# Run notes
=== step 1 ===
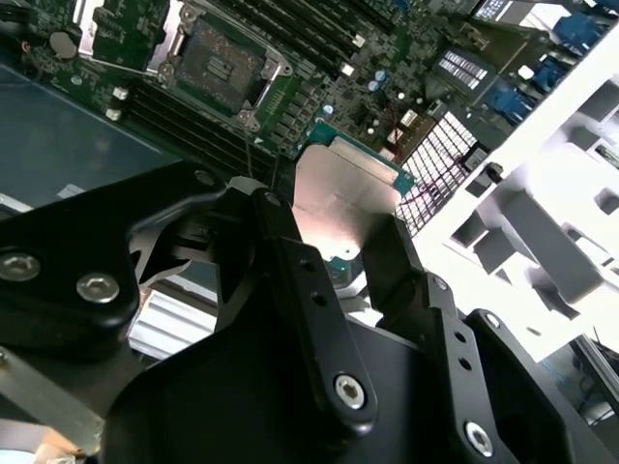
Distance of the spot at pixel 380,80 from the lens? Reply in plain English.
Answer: 30.7 centimeters.
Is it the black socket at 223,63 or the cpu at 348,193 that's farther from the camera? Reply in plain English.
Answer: The more distant is the black socket.
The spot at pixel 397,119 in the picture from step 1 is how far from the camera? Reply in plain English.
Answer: The camera is 31.9 centimeters from the spot at pixel 397,119 in the picture from step 1.
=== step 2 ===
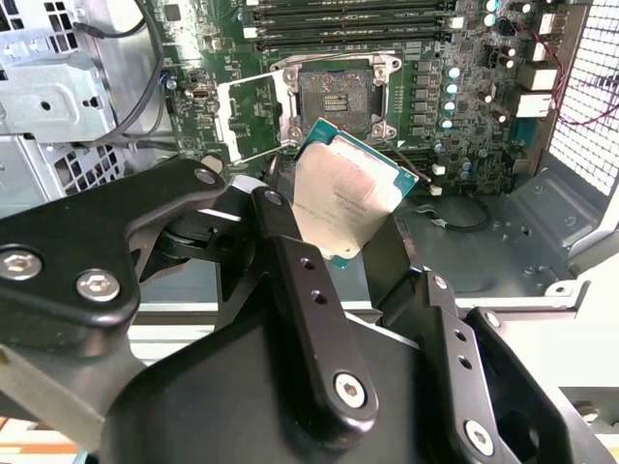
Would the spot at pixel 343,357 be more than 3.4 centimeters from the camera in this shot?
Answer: Yes
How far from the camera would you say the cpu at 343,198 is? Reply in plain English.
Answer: Close to 14.7 centimeters.
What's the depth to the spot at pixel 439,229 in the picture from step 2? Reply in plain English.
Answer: It's about 32.2 centimeters away.
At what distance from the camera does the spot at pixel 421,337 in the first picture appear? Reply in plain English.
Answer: 9.6 centimeters or so.
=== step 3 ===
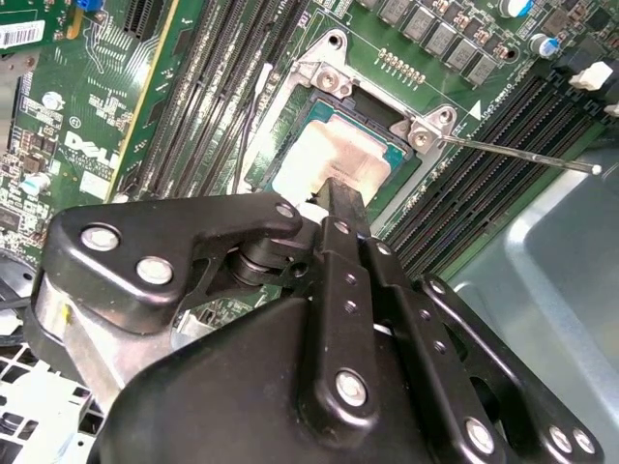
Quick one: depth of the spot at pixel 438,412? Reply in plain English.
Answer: The spot at pixel 438,412 sits about 6.9 centimeters away.
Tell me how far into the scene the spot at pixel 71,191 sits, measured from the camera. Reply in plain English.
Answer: Roughly 19.1 centimeters from the viewpoint.
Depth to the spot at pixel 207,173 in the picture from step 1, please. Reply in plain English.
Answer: 10.9 centimeters from the camera.
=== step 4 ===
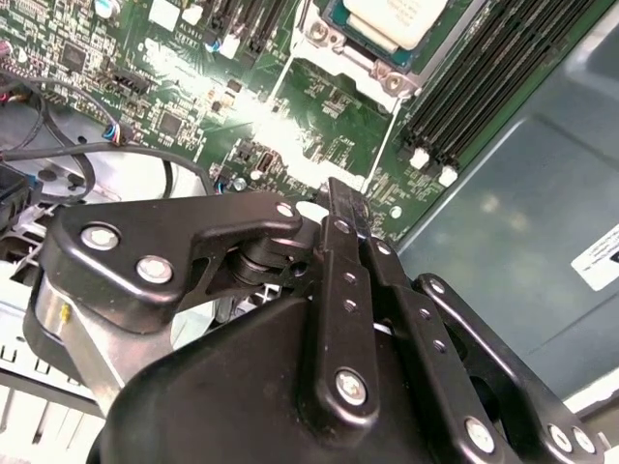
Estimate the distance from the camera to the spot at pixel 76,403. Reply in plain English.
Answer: 23.3 centimeters, roughly.
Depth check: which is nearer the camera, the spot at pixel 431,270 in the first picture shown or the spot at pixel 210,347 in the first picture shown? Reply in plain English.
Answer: The spot at pixel 210,347 in the first picture shown is nearer the lens.
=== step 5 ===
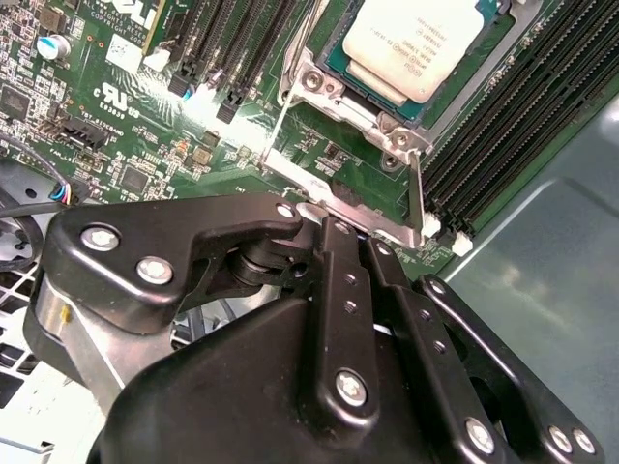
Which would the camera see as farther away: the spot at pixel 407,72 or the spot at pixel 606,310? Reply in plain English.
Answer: I think the spot at pixel 407,72.
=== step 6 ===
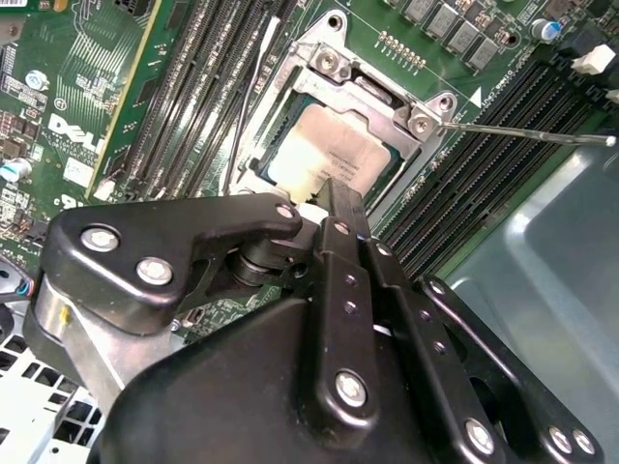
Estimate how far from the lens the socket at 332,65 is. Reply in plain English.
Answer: That's 14.8 centimeters.
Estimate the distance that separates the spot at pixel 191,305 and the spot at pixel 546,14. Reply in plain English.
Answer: Looks like 16.1 centimeters.
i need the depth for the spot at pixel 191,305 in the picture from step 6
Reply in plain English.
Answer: Close to 9.5 centimeters.
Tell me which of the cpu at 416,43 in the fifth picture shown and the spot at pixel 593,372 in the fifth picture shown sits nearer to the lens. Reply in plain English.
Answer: The closer one is the spot at pixel 593,372 in the fifth picture shown.
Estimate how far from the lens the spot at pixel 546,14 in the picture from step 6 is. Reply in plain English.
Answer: Depth: 14.1 centimeters.
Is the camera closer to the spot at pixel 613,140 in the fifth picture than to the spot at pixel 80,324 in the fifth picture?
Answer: No
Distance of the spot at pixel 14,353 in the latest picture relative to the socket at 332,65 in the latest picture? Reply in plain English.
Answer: Around 25.1 centimeters, point to point.
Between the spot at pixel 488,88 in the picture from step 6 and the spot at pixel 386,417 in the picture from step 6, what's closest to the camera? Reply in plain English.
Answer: The spot at pixel 386,417 in the picture from step 6 is in front.
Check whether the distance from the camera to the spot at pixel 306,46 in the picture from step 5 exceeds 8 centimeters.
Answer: Yes
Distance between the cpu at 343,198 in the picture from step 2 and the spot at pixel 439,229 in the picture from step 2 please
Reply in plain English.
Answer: About 20.1 centimeters.
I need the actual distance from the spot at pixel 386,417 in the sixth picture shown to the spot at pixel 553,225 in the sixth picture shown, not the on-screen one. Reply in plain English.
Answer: Approximately 14.2 centimeters.
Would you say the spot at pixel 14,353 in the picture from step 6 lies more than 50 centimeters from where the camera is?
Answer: No
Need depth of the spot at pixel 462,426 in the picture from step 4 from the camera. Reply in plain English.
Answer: I'd estimate 6.4 centimeters.
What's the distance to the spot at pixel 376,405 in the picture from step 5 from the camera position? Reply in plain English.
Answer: The spot at pixel 376,405 in the picture from step 5 sits about 6.3 centimeters away.
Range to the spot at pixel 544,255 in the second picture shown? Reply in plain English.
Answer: The depth is 25.3 centimeters.
